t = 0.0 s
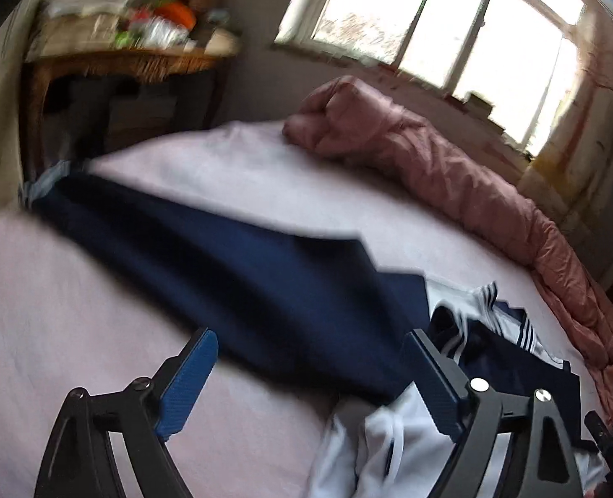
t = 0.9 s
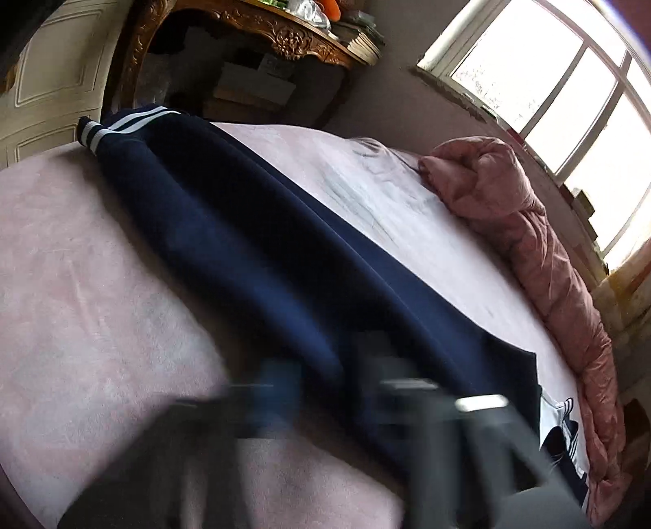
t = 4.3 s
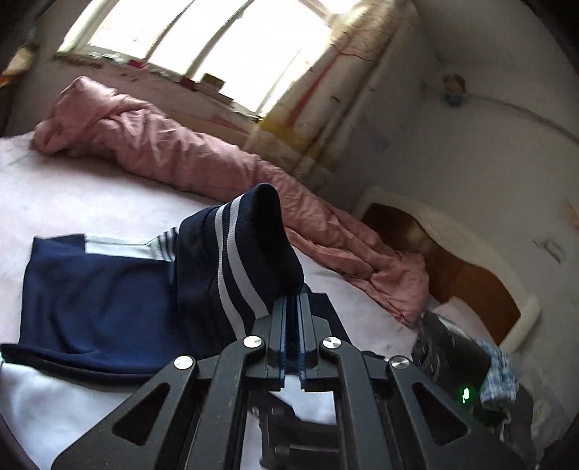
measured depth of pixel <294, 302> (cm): 10.8
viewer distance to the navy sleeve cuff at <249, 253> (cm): 10.9
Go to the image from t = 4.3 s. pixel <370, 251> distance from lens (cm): 88.0
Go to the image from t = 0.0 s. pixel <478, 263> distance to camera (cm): 52.2
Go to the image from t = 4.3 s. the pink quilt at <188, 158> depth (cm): 63.8
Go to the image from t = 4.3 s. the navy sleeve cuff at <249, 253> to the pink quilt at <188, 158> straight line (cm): 67.0
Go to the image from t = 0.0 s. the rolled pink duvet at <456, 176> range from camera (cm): 64.9
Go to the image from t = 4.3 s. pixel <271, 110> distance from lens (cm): 92.8
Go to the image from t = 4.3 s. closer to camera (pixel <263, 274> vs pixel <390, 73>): pixel <263, 274>
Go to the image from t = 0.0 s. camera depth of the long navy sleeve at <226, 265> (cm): 21.8
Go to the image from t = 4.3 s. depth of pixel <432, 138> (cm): 132.0
